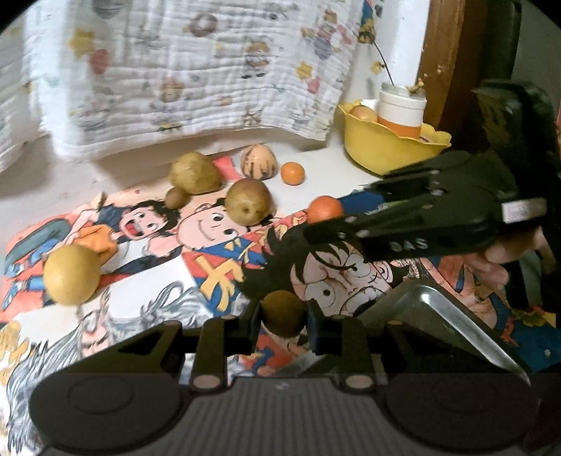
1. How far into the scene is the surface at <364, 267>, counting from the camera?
Maybe 10.4 inches.
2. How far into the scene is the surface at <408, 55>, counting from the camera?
Maybe 16.3 inches.
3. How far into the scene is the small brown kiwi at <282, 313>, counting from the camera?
Maybe 5.3 inches.
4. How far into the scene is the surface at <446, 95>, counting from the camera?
Maybe 15.4 inches.
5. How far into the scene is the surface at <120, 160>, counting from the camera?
Maybe 10.4 inches.
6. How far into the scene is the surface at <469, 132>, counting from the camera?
Maybe 20.7 inches.
